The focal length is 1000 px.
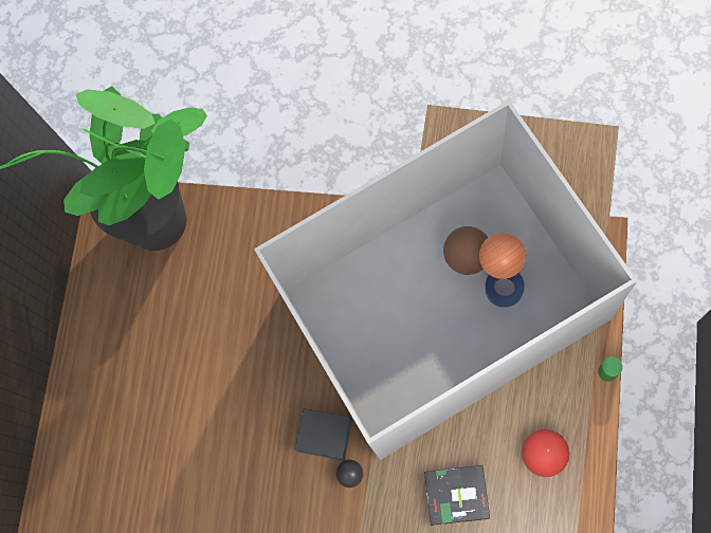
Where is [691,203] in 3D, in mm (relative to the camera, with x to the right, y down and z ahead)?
(742, -139, 2208)

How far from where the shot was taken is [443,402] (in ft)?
4.231

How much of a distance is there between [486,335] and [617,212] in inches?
33.46

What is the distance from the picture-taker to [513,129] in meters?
1.398

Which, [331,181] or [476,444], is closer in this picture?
[476,444]

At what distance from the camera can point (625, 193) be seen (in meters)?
2.229

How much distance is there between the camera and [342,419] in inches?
57.01

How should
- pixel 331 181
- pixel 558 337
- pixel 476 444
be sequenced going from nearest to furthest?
pixel 558 337
pixel 476 444
pixel 331 181

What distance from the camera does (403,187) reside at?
1423 mm

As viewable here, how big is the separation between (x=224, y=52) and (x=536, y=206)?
1165 mm

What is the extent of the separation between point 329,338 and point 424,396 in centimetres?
16.7

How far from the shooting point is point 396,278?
1.532m

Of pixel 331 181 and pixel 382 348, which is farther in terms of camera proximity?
pixel 331 181

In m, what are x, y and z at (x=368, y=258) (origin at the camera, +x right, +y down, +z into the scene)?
(0.020, -0.012, 1.545)

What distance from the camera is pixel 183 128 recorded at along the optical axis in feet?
4.350

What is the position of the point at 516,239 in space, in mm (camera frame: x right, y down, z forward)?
(230, -38, 1428)

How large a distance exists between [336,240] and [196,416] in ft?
1.112

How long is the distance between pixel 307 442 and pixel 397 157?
100.9 cm

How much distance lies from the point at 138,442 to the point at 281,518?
24.6 cm

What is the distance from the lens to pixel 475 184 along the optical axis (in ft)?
5.125

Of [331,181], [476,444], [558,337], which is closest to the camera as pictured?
[558,337]

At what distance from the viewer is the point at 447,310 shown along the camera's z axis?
4.957 feet
